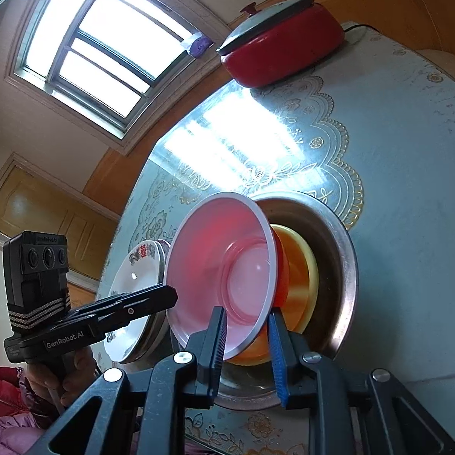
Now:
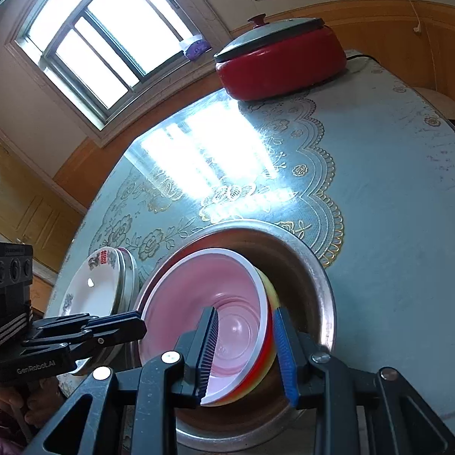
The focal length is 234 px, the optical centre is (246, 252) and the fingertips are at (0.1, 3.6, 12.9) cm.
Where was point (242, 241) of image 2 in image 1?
[269, 211]
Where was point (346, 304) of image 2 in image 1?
[372, 261]
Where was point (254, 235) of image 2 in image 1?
[277, 204]
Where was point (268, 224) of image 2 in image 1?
[290, 192]
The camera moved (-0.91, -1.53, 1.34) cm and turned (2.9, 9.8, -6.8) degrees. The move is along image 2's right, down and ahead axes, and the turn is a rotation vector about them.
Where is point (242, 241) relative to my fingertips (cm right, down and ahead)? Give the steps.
Same point in image 1: (269, 211)
Lens distortion: too large to triangulate
Estimated depth ≈ 18.3 cm
Right of the camera = (x - centre x) × depth / focal length = (242 - 246) × 18.3 / 234 = -0.3 cm
Down from the camera = (y - centre y) × depth / focal length = (241 - 252) × 18.3 / 234 = -0.9 cm
Offset = (right, down, depth) - fingertips = (-0.3, -0.9, 18.3) - (0.1, 3.6, 12.9) = (-0.4, -4.5, 5.4) cm
Would the fingertips close on that exact spot? no
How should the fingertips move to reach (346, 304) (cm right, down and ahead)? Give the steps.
Same point in image 1: (372, 261)
Lens distortion: too large to triangulate
Estimated depth ≈ 16.7 cm
Right of the camera ≈ 7.9 cm
Down from the camera ≈ 4.1 cm
Offset = (right, down, depth) - fingertips = (7.9, 4.1, 16.7) - (0.1, 3.6, 12.9) = (7.8, 0.5, 3.8) cm
Would the fingertips close on that exact spot? no
